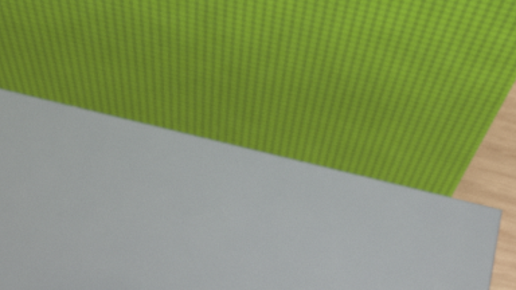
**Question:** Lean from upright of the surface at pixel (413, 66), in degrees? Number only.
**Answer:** 0

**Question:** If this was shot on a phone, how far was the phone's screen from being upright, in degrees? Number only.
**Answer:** 64

